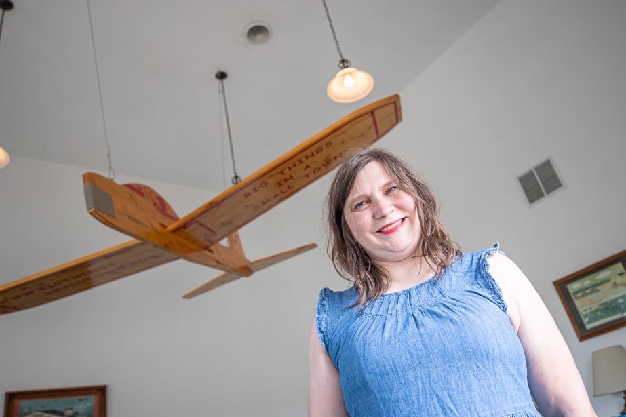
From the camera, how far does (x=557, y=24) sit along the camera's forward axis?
13.7ft

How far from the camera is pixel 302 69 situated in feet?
16.7

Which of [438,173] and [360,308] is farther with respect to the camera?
[438,173]

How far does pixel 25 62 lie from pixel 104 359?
2748 mm

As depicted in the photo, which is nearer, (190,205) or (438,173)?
(438,173)

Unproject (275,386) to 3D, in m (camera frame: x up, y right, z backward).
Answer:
(-2.03, -0.42, -5.83)

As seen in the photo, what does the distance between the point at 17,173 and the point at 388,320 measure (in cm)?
540

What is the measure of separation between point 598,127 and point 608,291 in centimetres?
122

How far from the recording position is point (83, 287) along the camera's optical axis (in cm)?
356

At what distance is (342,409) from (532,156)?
3824mm

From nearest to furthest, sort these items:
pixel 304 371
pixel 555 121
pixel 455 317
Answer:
pixel 455 317
pixel 555 121
pixel 304 371

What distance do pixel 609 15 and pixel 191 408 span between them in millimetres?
5074

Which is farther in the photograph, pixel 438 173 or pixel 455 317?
pixel 438 173

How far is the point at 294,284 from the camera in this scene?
660 centimetres

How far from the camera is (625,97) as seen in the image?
3.63 m

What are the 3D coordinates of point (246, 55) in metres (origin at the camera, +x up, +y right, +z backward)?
(1.43, -0.62, -4.80)

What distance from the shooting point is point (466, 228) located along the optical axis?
468 cm

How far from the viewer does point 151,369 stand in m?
5.13

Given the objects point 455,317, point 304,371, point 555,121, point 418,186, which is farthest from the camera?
point 304,371

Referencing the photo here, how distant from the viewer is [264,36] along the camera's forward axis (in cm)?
461

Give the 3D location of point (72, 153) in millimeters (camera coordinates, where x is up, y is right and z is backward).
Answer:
(580, -2538, -5484)

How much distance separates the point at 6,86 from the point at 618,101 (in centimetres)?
499

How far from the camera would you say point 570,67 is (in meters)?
4.02
